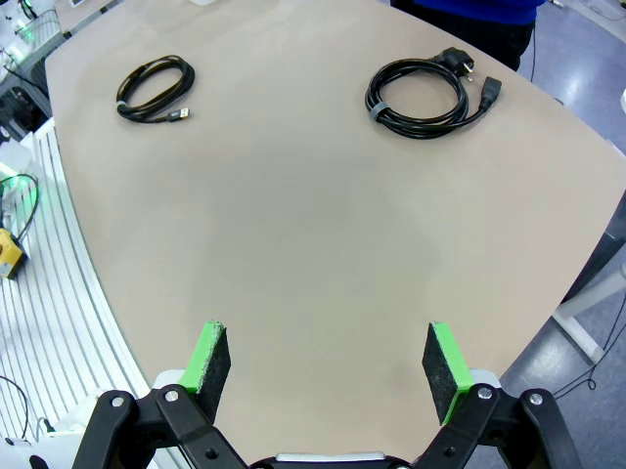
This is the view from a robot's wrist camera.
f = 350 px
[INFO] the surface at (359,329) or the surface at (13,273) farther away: the surface at (13,273)
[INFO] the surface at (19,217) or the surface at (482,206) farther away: the surface at (19,217)
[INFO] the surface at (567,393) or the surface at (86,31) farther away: the surface at (567,393)
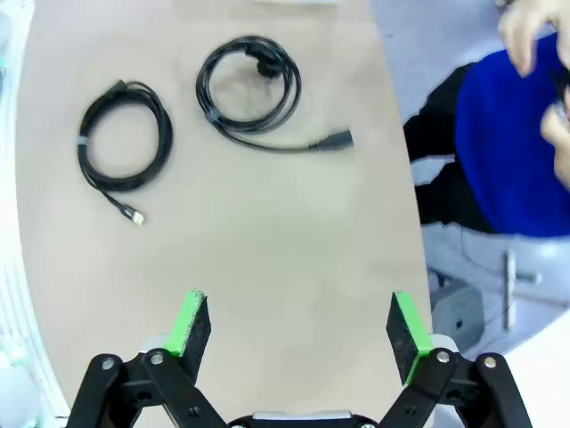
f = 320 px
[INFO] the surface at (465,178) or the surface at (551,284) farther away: the surface at (551,284)
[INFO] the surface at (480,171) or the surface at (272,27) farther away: the surface at (480,171)
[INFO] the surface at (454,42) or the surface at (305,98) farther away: the surface at (454,42)
